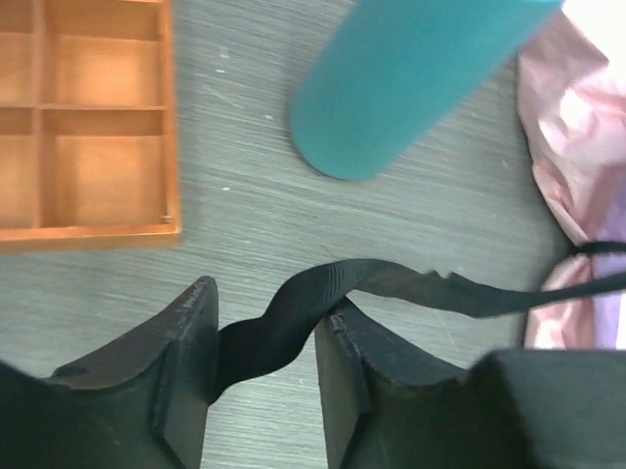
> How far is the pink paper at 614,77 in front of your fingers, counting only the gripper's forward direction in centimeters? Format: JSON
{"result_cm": 23.8}
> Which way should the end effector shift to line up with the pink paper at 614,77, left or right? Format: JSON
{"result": "right"}
